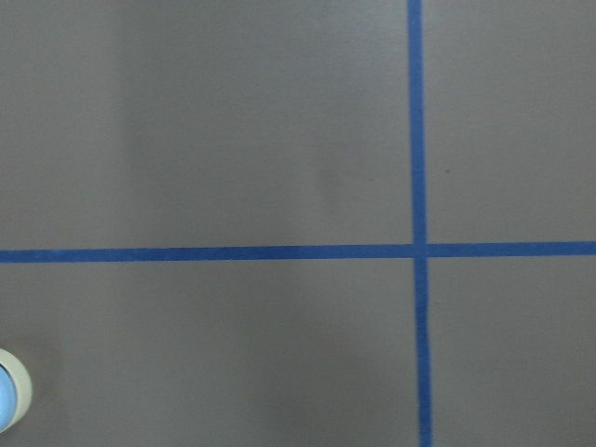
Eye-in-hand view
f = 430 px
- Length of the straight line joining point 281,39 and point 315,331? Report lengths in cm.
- ~21.9 centimetres
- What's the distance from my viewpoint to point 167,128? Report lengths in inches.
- ~12.7 inches
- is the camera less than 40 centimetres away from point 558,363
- Yes
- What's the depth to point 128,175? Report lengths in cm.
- ~32.7 centimetres
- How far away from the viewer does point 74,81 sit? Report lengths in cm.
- ~32.5 centimetres
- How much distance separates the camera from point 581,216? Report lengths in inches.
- ~12.2 inches
